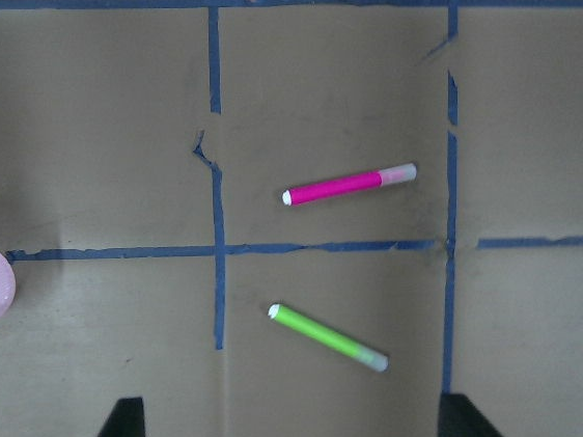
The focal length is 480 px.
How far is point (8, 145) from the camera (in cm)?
46.1
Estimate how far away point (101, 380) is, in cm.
48.6
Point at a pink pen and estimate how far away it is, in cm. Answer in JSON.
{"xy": [300, 195], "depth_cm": 47.1}
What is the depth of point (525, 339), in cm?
50.9
